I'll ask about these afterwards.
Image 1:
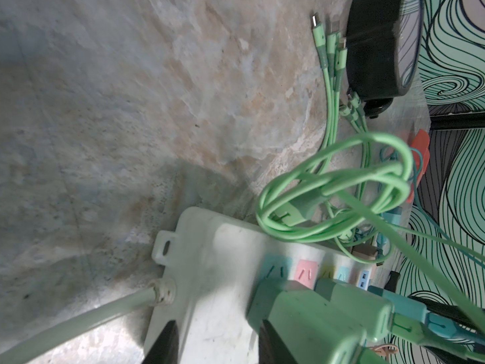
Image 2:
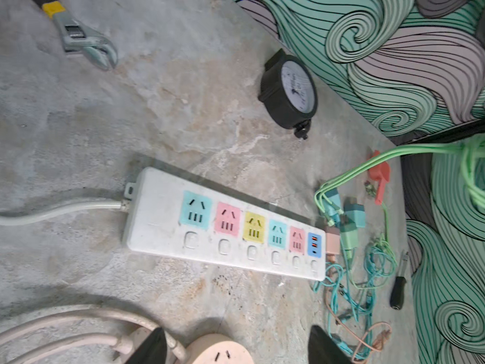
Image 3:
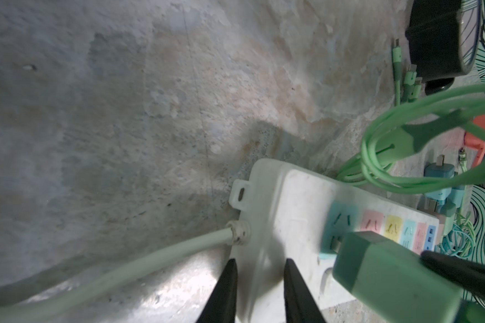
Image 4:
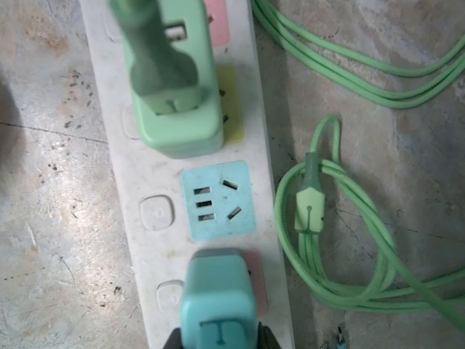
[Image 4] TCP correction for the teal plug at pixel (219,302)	0 in to the right, then 1 in up
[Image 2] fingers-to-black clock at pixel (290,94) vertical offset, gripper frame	3 in up
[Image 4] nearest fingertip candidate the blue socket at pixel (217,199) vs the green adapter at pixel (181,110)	the blue socket
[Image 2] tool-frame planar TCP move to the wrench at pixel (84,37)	6 in to the left, then 5 in up
